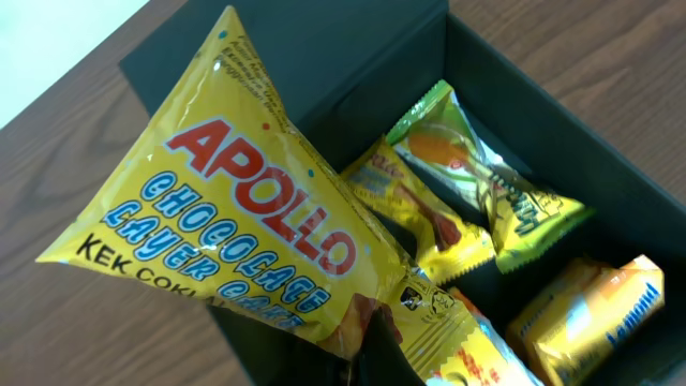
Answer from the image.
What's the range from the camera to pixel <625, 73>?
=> 22.9 cm
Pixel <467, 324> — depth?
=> 10.7 cm
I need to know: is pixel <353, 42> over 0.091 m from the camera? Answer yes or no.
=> yes
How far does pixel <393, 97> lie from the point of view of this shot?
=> 21.3 cm
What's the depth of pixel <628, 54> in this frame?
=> 23.1 cm
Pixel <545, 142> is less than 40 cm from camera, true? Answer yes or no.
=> yes
